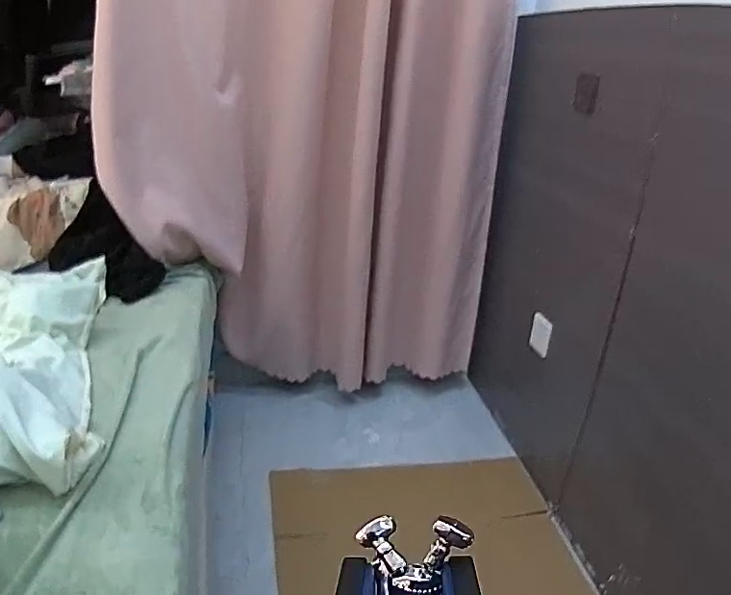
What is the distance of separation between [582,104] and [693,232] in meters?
0.484

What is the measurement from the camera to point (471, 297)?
1755mm

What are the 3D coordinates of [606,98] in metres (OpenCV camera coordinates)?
(0.502, -0.451, 1.159)

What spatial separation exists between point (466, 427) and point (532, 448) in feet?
0.851

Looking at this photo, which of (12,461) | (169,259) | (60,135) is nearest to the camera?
(12,461)

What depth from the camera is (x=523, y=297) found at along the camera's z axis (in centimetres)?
154.0

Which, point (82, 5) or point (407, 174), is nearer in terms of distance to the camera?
point (407, 174)

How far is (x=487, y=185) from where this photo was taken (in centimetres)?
165.1

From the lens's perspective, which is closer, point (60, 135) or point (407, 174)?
point (407, 174)

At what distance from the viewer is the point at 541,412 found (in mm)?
1415

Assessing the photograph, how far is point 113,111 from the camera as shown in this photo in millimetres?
1246

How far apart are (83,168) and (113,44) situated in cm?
52.2

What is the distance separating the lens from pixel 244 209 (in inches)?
60.35

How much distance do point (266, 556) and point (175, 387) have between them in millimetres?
462

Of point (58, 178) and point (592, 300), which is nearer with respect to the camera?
point (592, 300)

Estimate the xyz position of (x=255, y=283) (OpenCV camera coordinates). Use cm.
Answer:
(-30.3, -4.4, 162.5)

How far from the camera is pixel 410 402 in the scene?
5.842 ft

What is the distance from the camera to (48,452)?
2.101 feet

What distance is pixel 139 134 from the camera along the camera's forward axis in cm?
130.8

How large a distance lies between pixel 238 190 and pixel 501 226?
2.428 feet

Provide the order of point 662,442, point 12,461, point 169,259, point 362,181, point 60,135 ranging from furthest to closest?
point 60,135
point 362,181
point 169,259
point 662,442
point 12,461

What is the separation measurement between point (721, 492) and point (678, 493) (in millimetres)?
110

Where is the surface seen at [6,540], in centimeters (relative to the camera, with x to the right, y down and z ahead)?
(-45.4, 27.2, 59.0)
